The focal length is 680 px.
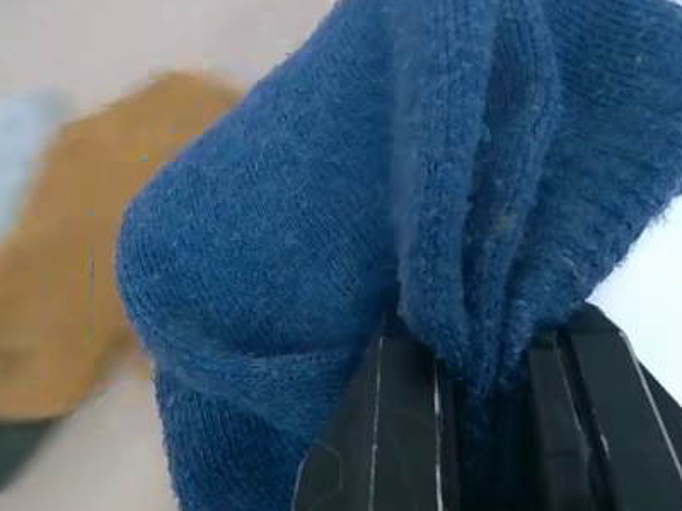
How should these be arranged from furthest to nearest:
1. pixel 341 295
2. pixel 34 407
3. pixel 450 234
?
1. pixel 34 407
2. pixel 341 295
3. pixel 450 234

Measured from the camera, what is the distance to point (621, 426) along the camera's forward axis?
0.202ft

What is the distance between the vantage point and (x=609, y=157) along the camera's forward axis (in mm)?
76

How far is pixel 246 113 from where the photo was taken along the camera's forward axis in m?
0.11

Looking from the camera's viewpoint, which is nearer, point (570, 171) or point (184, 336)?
point (570, 171)

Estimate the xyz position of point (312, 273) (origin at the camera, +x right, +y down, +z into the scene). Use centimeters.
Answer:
(-0.4, 0.3, 10.0)

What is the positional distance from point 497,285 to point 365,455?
0.075ft

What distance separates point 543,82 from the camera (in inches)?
3.05

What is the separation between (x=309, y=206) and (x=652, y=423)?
58 millimetres

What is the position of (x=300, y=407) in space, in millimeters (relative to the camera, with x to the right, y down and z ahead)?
(-5, 21, 94)

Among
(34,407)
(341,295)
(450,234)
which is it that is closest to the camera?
(450,234)

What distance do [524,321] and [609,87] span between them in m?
0.03

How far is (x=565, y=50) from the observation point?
82mm

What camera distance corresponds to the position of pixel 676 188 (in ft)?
0.24

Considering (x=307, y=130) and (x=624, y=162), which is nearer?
(x=624, y=162)

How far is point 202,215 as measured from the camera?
10.7 cm

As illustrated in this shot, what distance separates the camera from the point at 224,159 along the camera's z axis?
0.11 m

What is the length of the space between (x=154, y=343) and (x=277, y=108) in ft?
0.13

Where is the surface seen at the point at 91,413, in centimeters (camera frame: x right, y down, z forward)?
(-9.6, 6.1, 27.2)

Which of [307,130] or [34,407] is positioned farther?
[34,407]

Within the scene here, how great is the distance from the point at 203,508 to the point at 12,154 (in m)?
0.32

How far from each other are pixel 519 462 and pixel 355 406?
0.02 metres

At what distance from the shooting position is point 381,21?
0.10 m
